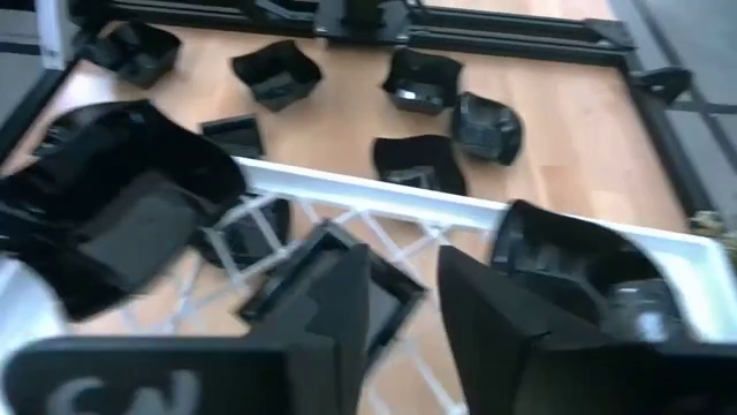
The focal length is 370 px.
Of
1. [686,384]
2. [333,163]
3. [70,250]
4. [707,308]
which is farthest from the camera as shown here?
[333,163]

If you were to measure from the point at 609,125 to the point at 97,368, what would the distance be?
1.822 ft

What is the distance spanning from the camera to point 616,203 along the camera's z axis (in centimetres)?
40.3

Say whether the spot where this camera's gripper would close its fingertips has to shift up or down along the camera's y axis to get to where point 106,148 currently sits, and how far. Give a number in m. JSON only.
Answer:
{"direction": "up", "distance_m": 0.048}

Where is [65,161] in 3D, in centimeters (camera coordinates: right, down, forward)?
(-14.2, -2.1, 17.3)

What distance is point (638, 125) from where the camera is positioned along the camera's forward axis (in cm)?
46.8

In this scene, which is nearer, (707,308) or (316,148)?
(707,308)

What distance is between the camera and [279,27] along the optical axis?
20.10 inches

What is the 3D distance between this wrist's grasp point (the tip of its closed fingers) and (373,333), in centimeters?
6.8

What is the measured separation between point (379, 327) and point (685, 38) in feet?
9.256

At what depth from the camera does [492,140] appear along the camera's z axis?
1.366 feet

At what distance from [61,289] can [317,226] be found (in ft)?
0.357

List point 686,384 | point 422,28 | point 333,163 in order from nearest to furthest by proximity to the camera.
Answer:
point 686,384, point 333,163, point 422,28

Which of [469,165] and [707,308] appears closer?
[707,308]

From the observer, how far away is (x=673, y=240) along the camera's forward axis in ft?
0.666

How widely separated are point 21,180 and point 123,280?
2.63 inches

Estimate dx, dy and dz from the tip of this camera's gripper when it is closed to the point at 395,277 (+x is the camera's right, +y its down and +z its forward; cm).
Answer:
(0.3, 1.5, 7.0)

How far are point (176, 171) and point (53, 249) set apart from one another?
0.204 ft

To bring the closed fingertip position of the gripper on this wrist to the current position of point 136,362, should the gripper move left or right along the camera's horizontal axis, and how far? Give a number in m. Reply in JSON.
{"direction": "left", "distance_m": 0.032}

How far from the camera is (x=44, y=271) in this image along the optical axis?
151mm

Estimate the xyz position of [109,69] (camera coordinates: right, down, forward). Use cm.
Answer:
(-30.7, -16.3, 44.1)

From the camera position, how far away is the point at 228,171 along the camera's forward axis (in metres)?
0.182

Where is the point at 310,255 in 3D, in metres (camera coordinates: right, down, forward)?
(-0.028, 0.024, 0.186)

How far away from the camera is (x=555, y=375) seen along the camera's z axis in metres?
0.050

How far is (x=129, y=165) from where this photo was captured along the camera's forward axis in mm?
193

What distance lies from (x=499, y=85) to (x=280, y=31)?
1.006 ft

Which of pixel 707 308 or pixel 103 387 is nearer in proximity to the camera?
pixel 103 387
